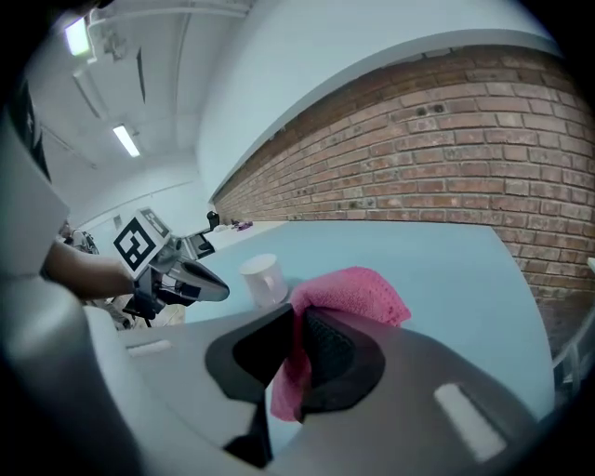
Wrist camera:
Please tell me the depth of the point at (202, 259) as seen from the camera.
27.6 inches
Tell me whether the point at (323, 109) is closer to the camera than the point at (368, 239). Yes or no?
No
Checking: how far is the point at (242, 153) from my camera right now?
42.4 inches
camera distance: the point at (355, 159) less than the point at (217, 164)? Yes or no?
Yes
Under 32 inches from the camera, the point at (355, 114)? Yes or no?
Yes
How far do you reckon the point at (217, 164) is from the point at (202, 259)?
66.5 inches
